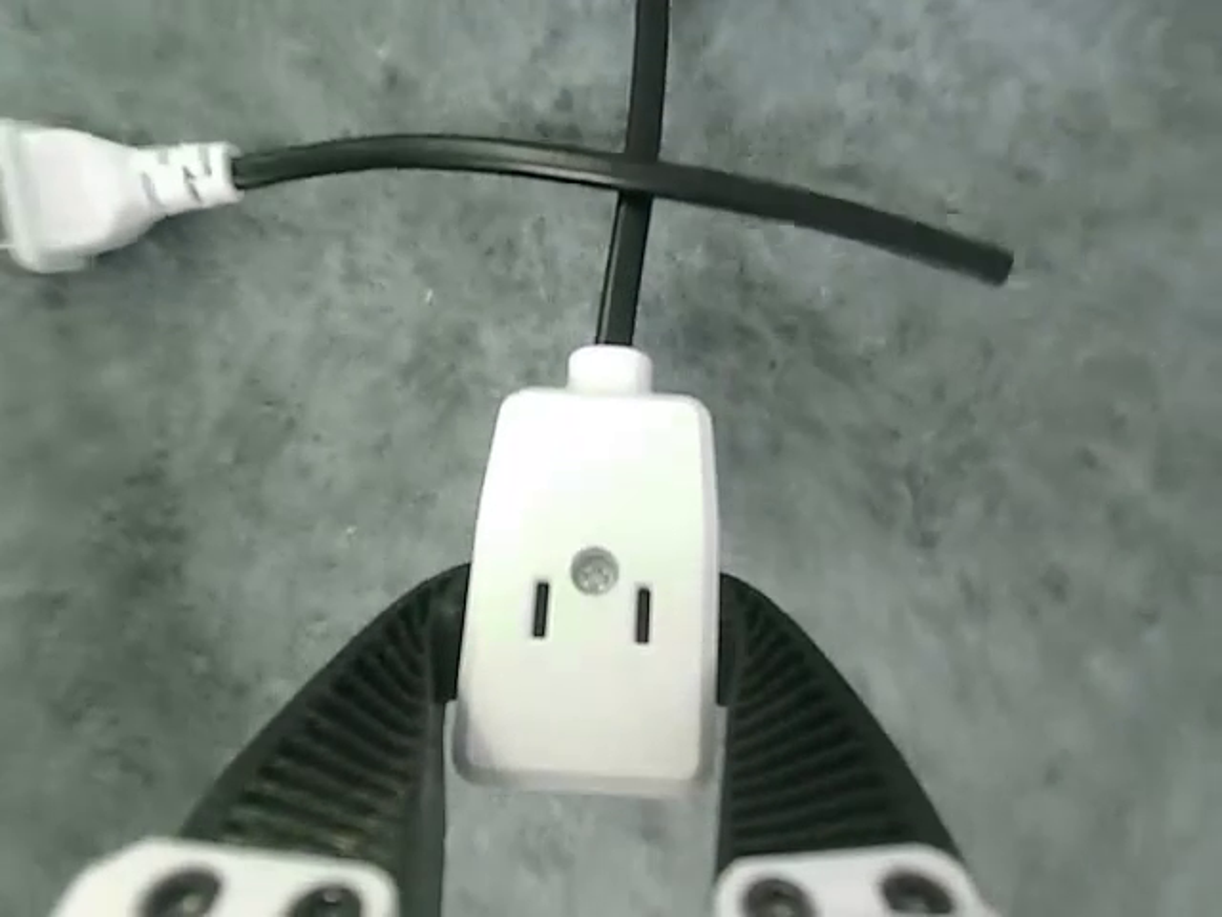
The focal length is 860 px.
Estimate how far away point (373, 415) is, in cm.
16.1
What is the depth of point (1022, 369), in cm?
15.9
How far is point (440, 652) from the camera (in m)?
0.109
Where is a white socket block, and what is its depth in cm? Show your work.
Location: (587, 673)
Opposite edges: (582, 792), (605, 348)
Apparent size = sqrt((605 - 582)^2 + (792 - 348)^2) = 445 px
Actual size: about 5.7 cm
Distance = focal length * actual size / apparent size = 860 * 5.7 / 445 = 11.0 cm
